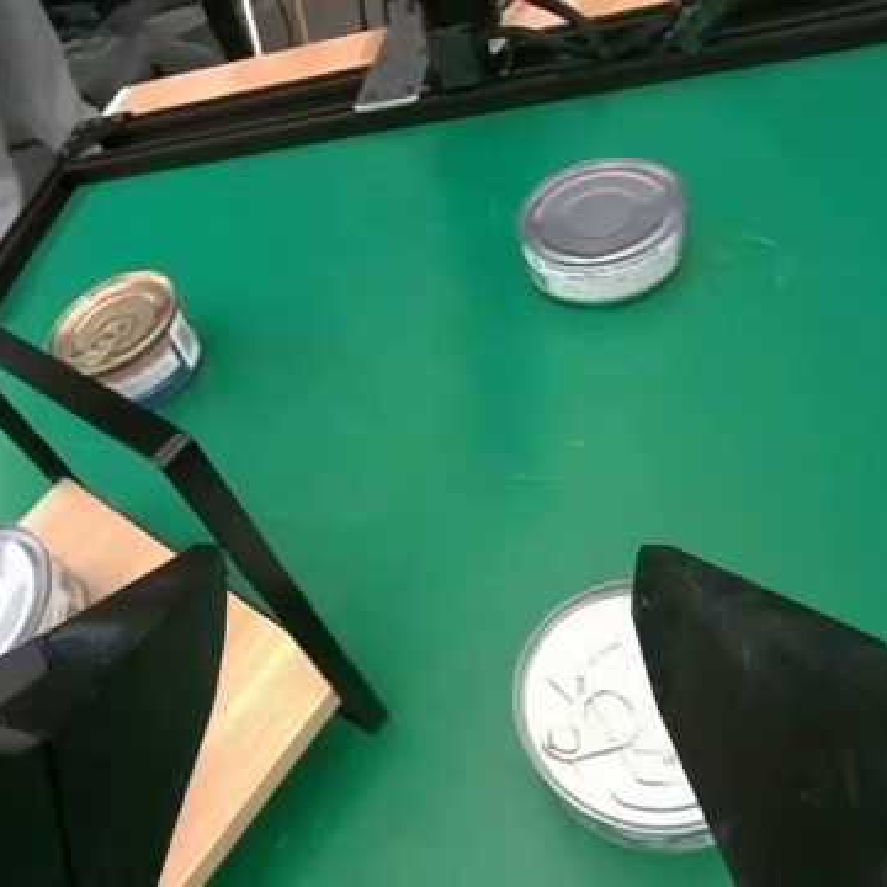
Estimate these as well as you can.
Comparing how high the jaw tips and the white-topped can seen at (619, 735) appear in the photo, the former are higher.
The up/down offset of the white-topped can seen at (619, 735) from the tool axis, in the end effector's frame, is 12.2 centimeters down.
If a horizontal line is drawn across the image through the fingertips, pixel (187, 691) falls below it.
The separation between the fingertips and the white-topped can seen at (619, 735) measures 18.5 centimeters.
